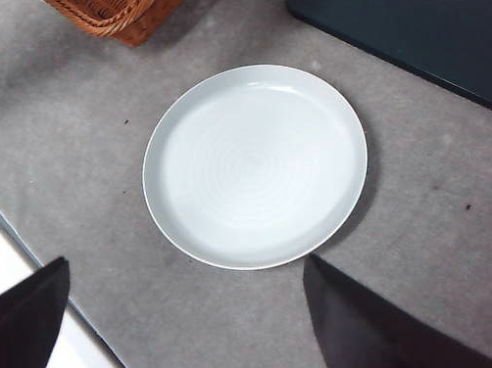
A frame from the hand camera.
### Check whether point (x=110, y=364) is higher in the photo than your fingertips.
No.

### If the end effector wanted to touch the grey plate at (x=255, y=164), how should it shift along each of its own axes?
0.059 meters right / 0.065 meters down / 0.247 meters forward.

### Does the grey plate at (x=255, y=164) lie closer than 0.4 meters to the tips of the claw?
Yes.

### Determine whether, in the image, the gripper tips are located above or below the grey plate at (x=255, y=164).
Below.

